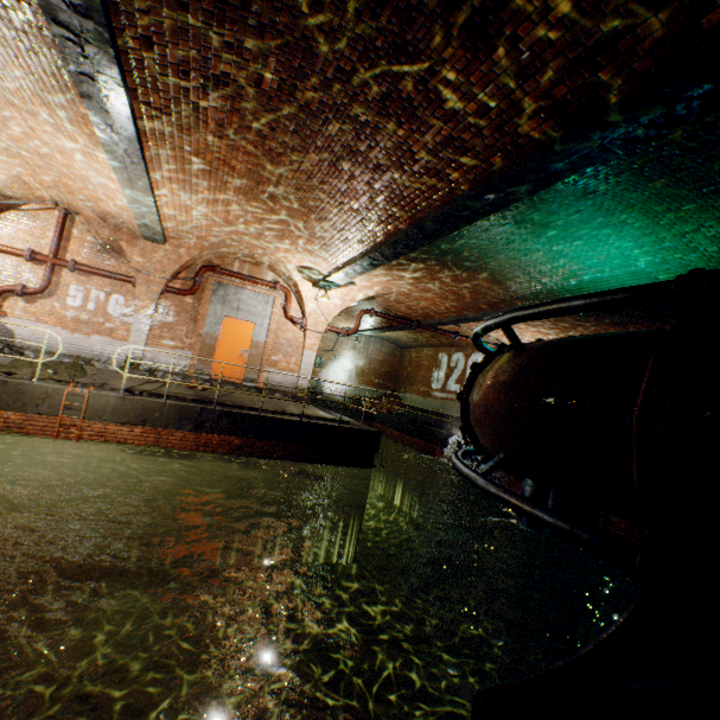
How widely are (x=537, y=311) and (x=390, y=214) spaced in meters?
5.32

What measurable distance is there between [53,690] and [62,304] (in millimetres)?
9132

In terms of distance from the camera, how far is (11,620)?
26.3 ft

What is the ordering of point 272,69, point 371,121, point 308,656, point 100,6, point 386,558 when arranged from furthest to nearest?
point 386,558, point 308,656, point 371,121, point 272,69, point 100,6

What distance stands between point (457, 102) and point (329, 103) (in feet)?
5.28

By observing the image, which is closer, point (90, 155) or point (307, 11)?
point (307, 11)

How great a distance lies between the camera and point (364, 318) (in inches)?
736

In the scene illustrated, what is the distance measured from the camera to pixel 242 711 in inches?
296

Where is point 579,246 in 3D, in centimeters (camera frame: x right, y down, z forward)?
(421, -218, 724)

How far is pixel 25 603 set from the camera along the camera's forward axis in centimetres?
843

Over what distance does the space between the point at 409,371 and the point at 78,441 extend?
18915mm

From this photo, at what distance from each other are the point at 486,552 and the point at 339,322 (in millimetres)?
13263

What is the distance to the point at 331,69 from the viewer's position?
4.22 metres

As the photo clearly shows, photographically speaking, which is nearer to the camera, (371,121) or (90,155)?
(371,121)

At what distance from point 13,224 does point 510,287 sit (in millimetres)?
13685

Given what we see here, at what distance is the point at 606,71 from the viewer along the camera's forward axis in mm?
3339

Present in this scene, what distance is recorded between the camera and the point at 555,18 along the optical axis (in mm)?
3116

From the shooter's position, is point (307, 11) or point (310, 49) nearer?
point (307, 11)

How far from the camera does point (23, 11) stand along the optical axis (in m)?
3.91

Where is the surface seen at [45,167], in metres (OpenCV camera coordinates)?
(-6.84, -4.19, 8.29)

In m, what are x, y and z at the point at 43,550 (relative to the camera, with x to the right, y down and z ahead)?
(-7.52, 4.53, 9.08)

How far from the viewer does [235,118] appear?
527 centimetres

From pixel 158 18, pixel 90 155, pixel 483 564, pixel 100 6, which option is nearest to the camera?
pixel 100 6
